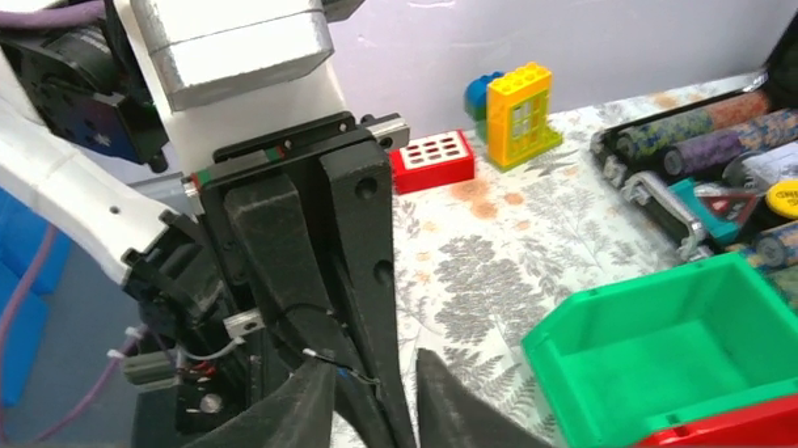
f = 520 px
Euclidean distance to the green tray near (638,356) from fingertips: 378 mm
